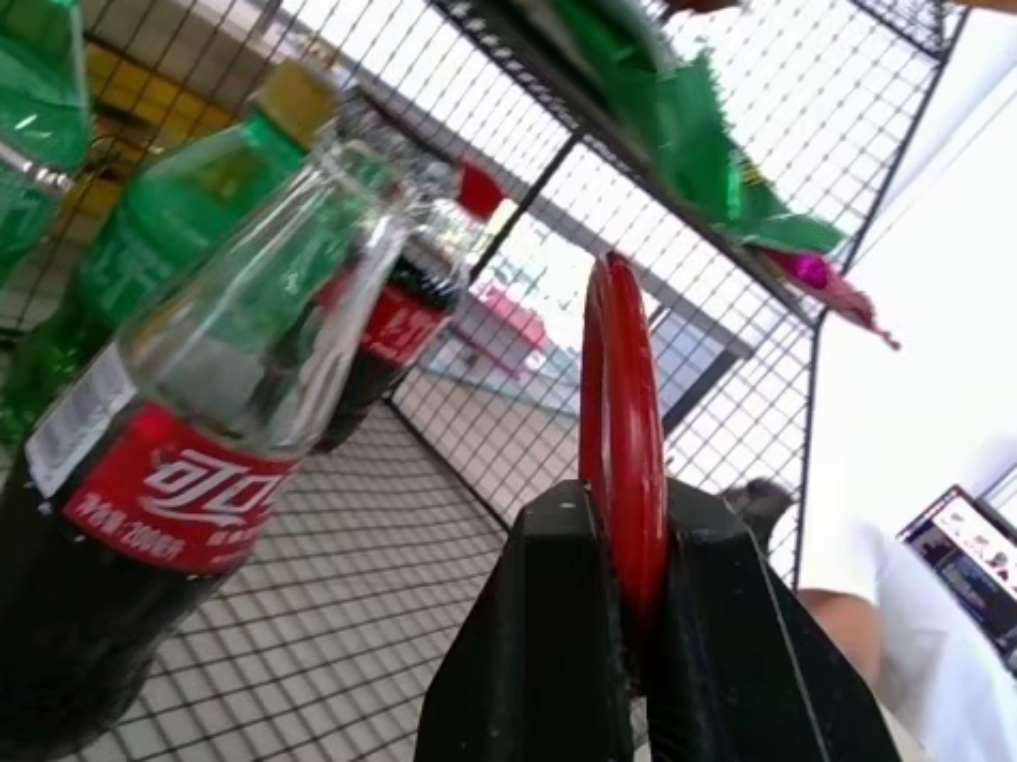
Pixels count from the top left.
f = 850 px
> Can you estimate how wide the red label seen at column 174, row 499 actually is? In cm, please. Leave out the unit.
3.7
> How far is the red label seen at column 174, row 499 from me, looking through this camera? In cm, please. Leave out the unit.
17.8
